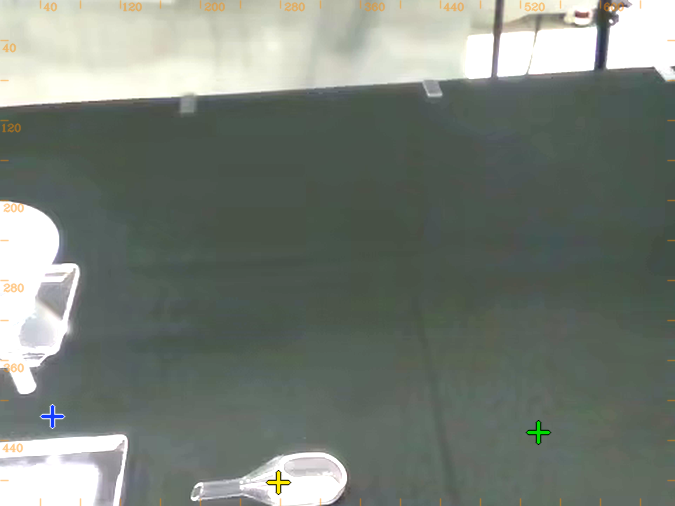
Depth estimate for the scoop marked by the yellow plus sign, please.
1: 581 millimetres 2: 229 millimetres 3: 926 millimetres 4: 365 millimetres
1: 581 millimetres
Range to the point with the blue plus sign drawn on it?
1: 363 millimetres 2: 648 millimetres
2: 648 millimetres
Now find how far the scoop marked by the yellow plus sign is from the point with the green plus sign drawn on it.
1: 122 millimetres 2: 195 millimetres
2: 195 millimetres
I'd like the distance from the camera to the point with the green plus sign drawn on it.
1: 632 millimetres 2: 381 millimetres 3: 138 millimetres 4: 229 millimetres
1: 632 millimetres
